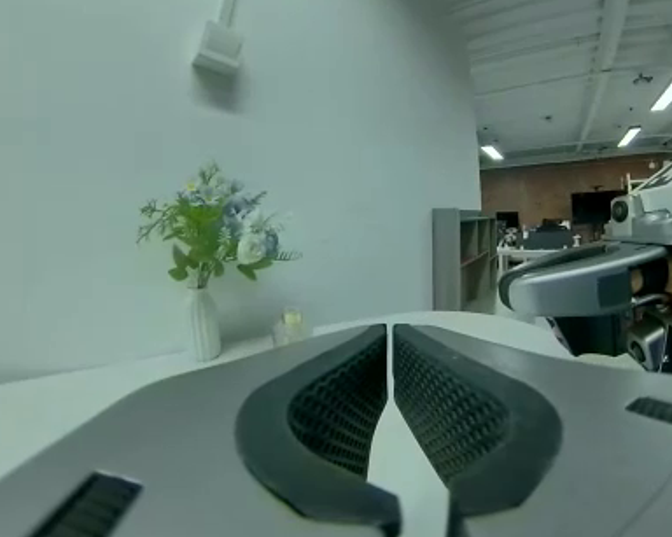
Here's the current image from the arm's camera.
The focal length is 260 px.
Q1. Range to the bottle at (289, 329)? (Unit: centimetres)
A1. 44.1 centimetres

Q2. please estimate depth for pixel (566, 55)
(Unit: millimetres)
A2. 1480 millimetres

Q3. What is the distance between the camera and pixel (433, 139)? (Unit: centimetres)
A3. 119.7 centimetres

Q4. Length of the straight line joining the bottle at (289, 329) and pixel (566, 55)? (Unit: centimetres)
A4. 345.3 centimetres

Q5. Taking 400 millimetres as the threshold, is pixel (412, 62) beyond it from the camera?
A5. Yes

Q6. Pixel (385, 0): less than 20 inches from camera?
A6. No

